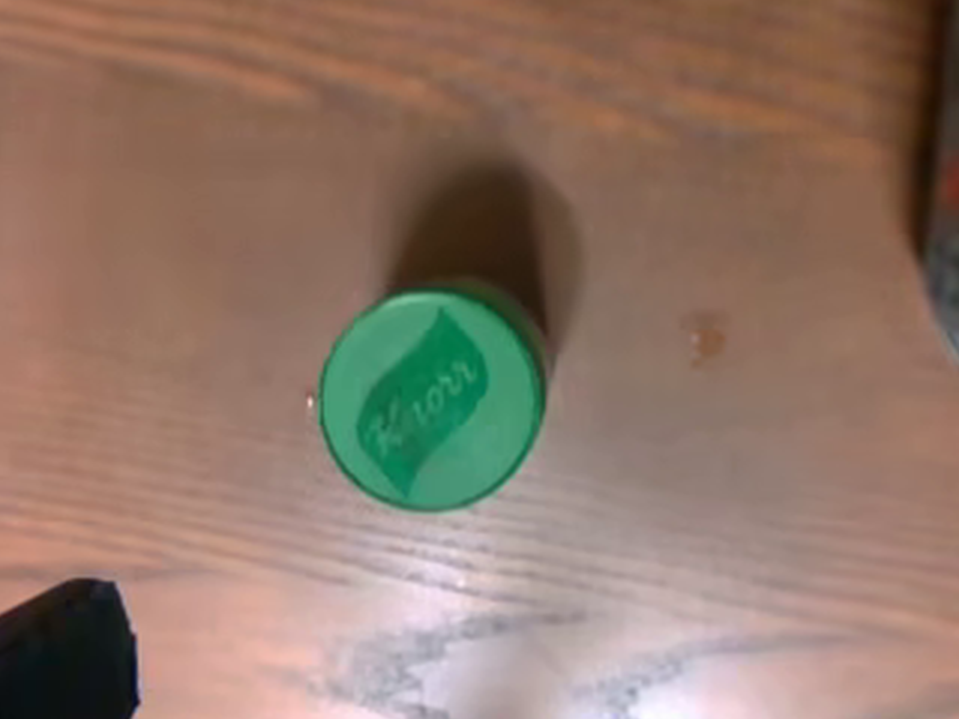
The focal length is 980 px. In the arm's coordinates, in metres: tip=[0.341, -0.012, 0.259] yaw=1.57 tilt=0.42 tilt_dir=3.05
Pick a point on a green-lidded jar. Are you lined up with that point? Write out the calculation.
Green-lidded jar: at (436, 363)
Spot straight below the gripper: (565, 359)
Gap right in the picture ≈ -0.038 m
Gap up in the picture ≈ 0.007 m
Picture right, in the arm's axes = (cos(yaw), sin(yaw)) = (cos(1.57), sin(1.57)) = (0.001, 1.000)
Picture up, in the arm's axes = (-sin(yaw), cos(yaw)) = (-1.000, 0.001)
Move = gap right × picture right + gap up × picture up = -0.038 × (0.001, 1.000) + 0.007 × (-1.000, 0.001) = (-0.007, -0.038) m
Target = tip + move = (0.341, -0.012) + (-0.007, -0.038) = (0.334, -0.050) m
Length of the move = √((-0.007)² + (-0.038)²) = 0.039 m
Lined up (within 0.02 m)? 0.039 ≥ 0.02, so no
